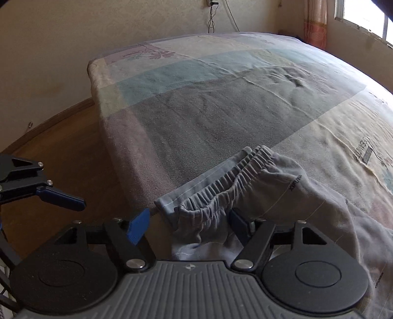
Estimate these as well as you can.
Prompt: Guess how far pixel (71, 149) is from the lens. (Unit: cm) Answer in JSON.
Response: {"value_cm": 100.0}

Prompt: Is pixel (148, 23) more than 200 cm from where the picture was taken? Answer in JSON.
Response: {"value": false}

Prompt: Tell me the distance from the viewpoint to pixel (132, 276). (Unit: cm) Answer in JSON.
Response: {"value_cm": 5.0}

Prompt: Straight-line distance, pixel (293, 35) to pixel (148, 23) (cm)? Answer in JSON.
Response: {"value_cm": 184.7}

